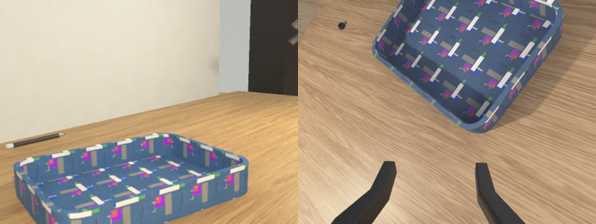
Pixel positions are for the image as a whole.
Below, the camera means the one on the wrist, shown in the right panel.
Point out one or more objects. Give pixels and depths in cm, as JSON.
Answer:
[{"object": "nut", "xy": [341, 26], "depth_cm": 56.1}, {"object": "tray", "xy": [469, 52], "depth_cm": 38.6}]

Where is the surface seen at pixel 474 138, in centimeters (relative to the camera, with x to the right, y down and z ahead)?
(4.5, 4.3, 34.9)

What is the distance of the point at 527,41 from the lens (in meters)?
0.345

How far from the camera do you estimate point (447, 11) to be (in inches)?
16.89

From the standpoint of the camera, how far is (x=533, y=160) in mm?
305

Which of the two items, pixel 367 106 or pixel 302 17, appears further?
pixel 302 17

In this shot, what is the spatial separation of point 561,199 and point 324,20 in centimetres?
71.1

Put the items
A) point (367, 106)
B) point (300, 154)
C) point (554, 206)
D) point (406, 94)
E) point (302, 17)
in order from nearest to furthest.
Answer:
point (554, 206) < point (406, 94) < point (367, 106) < point (300, 154) < point (302, 17)

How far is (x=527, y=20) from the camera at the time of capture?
35.3 centimetres

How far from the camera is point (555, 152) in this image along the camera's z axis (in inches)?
11.63

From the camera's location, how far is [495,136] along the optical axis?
0.335 meters

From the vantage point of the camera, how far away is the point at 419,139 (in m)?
0.393

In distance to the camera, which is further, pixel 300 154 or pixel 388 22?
pixel 300 154

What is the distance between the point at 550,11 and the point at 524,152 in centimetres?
20.9

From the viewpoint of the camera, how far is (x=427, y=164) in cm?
37.4

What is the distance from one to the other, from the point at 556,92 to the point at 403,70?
0.287m

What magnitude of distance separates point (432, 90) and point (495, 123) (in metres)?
0.134

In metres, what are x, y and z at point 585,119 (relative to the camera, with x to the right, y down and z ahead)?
(0.186, 0.010, 0.290)
